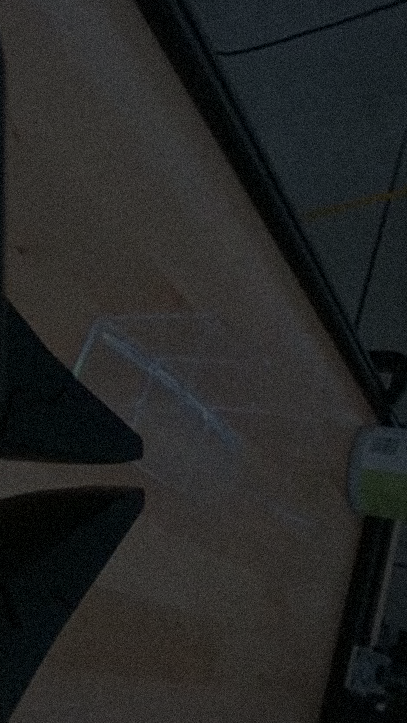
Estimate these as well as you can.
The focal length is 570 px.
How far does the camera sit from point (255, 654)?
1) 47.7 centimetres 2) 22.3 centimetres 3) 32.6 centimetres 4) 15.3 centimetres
1)
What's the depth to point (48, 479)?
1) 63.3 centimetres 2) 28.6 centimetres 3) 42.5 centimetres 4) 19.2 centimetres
2)
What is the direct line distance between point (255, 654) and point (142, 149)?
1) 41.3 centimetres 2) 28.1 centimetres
1)
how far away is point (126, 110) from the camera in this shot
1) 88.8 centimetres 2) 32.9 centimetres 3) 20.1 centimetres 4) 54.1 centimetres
2)
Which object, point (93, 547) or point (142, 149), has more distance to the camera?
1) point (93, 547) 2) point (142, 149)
2)
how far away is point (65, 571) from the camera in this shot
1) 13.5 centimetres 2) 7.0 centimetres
2)
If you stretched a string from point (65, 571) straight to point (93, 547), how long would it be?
0.9 centimetres
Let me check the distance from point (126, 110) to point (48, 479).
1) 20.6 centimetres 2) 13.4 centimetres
1)
